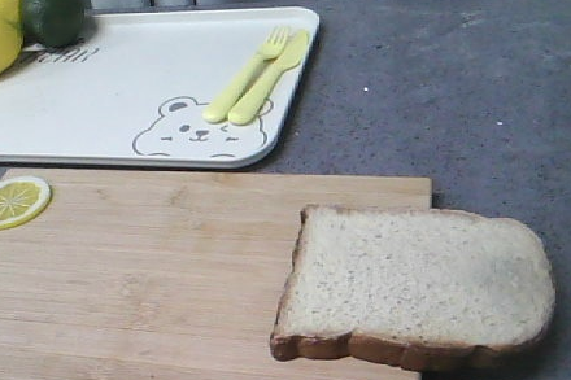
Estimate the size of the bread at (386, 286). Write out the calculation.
Physical size ≈ 13.4 cm
Opposite edges: (288, 279), (553, 299)
Apparent size = √((553 - 288)² + (299 - 279)²) = 266 px
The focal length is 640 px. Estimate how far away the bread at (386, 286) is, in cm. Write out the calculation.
Distance = focal length · physical size / apparent size = 640 · 13.4 / 266 = 32.2 cm
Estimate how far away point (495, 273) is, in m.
0.34
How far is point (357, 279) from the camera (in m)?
0.35
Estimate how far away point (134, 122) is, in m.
0.56
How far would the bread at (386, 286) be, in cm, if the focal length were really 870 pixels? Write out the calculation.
Distance = focal length · physical size / apparent size = 870 · 13.4 / 266 = 43.8 cm
